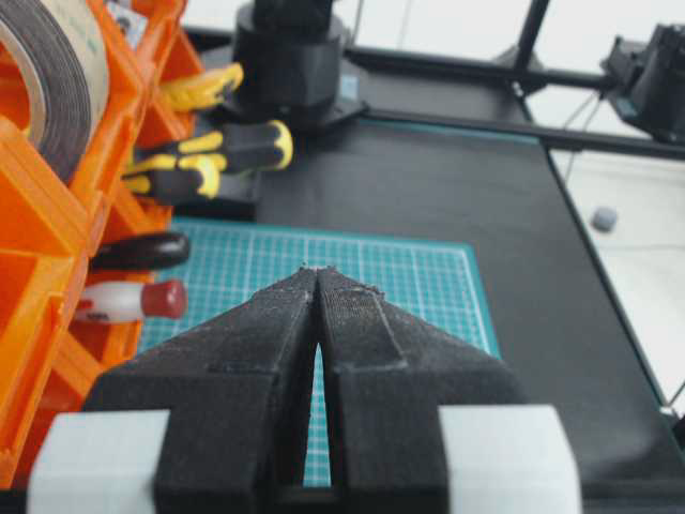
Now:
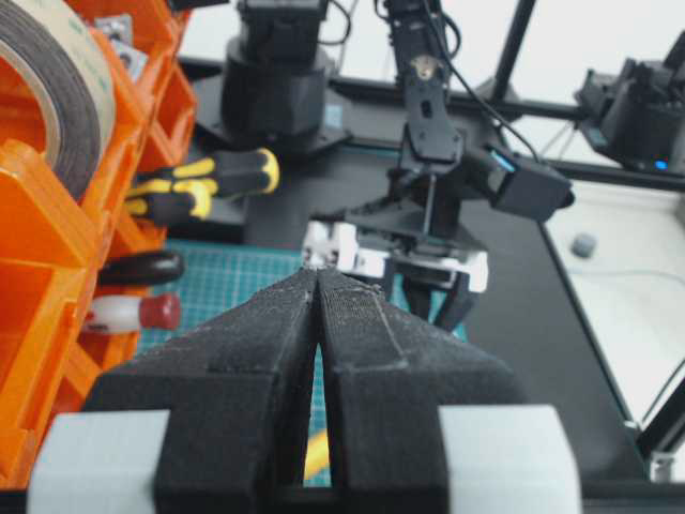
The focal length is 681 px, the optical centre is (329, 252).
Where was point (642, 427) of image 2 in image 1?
[679, 414]
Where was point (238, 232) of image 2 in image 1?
[249, 210]
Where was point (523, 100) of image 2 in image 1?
[548, 69]
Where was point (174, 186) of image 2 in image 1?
[180, 162]
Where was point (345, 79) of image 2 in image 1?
[361, 49]
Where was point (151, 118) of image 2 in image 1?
[151, 88]
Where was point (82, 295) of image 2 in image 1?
[71, 287]
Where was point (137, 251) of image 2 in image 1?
[139, 232]
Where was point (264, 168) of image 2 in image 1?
[277, 142]
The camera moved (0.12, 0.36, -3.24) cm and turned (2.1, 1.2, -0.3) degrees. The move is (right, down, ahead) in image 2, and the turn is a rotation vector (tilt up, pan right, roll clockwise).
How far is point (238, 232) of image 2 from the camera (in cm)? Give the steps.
In image 1: (249, 210)
Lens distortion: small
With the camera's turn undone = (249, 210) rotated by (-2.1, -1.2, 0.3) degrees = (235, 234)
Parallax in x = 235 - 238 = -3 px, too small to triangulate
Depth ≈ 62.1 cm
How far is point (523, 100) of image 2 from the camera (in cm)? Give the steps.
In image 1: (548, 69)
Lens distortion: small
With the camera's turn undone = (548, 69) rotated by (-2.1, -1.2, 0.3) degrees = (531, 98)
Parallax in x = 531 - 523 = 8 px, too small to triangulate
Depth ≈ 93.4 cm
